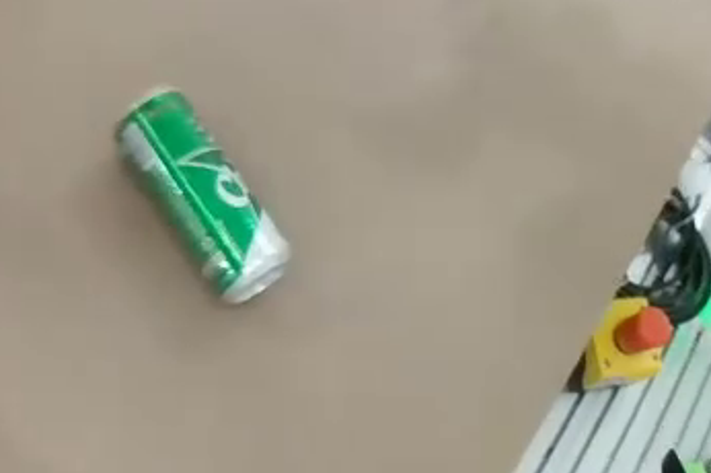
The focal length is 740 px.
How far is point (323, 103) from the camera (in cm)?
52.8
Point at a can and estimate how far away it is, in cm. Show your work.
Pixel: (202, 194)
Edge pixels: (167, 219), (236, 171)
Size in pixels = √((236 − 167)² + (219 − 171)²) = 84 px
Real size ≈ 5.2 cm
Depth = focal length × real size ÷ size in pixels = 740 × 5.2 ÷ 84 = 45.8 cm
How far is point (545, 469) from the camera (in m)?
0.666
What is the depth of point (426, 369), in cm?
50.1
